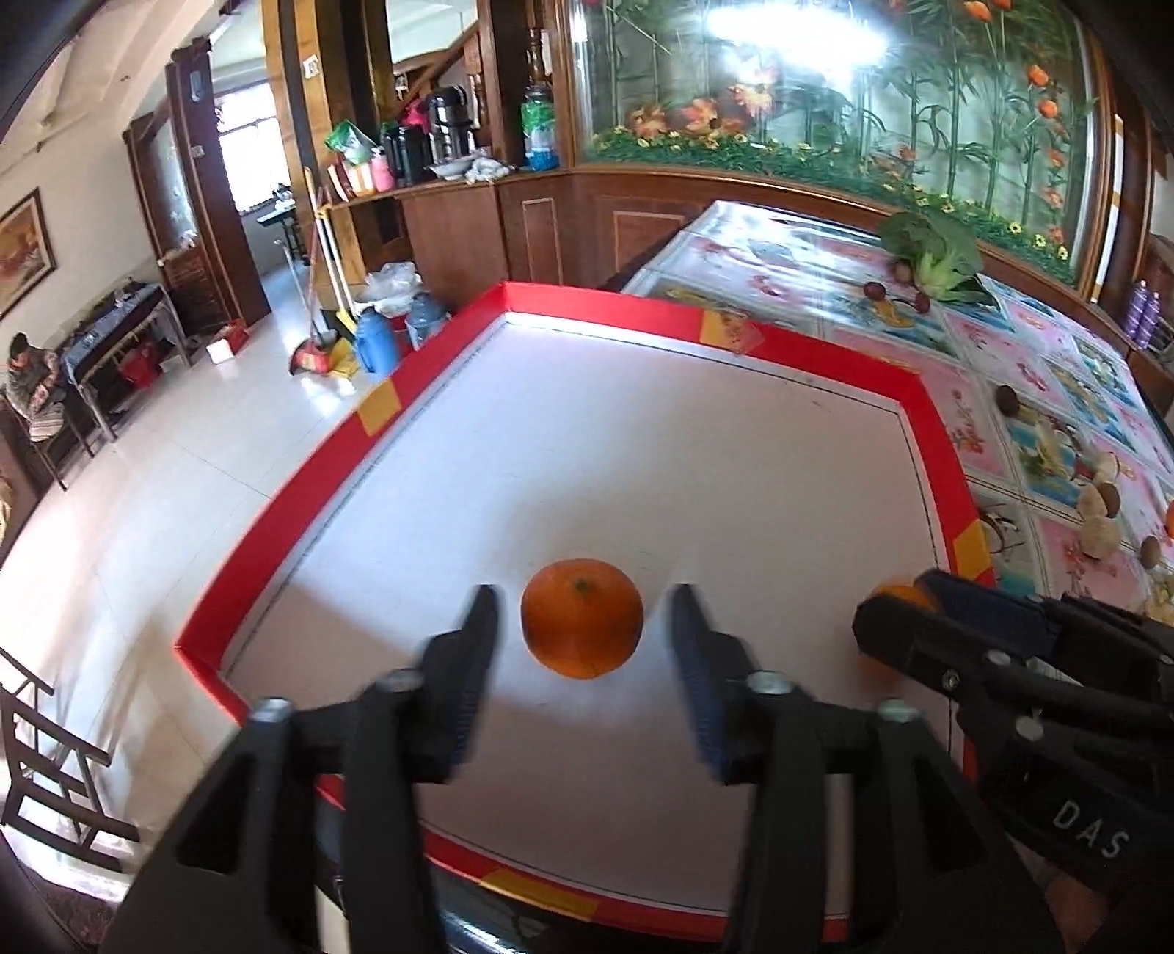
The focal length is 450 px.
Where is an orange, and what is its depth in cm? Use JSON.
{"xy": [582, 617], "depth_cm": 10.9}
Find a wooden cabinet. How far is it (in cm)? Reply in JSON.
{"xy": [558, 221], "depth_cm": 129.1}
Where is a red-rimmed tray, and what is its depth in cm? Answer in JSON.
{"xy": [927, 414], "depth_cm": 18.8}
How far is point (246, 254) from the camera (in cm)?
230.2
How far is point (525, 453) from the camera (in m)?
0.191
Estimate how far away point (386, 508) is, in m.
0.172
